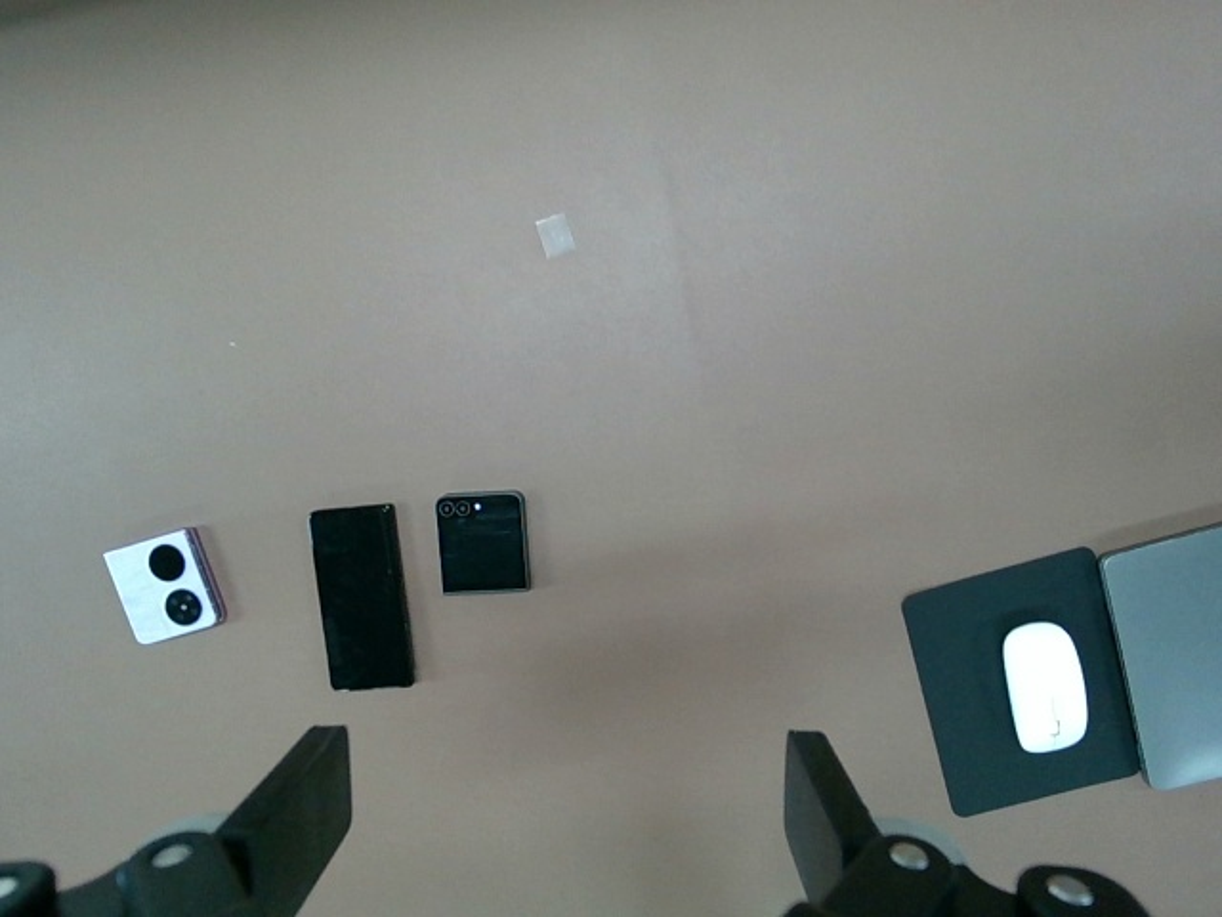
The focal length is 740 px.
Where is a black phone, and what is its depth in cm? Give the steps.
Position in the image: (358, 564)
Edges: (350, 508), (374, 686)
Size in pixels = √((374 − 350)² + (686 − 508)²) = 180 px
True size ≈ 15.5 cm
Distance from the camera = focal length × true size ÷ size in pixels = 740 × 15.5 ÷ 180 = 63.7 cm
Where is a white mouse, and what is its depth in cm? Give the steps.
Position in the image: (1045, 682)
Edges: (1033, 624), (1058, 750)
Size in pixels = √((1058 − 1033)² + (750 − 624)²) = 128 px
True size ≈ 11.0 cm
Distance from the camera = focal length × true size ÷ size in pixels = 740 × 11.0 ÷ 128 = 63.6 cm
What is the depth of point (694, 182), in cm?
57.7
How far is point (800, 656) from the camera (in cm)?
62.4
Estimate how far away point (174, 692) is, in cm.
64.8
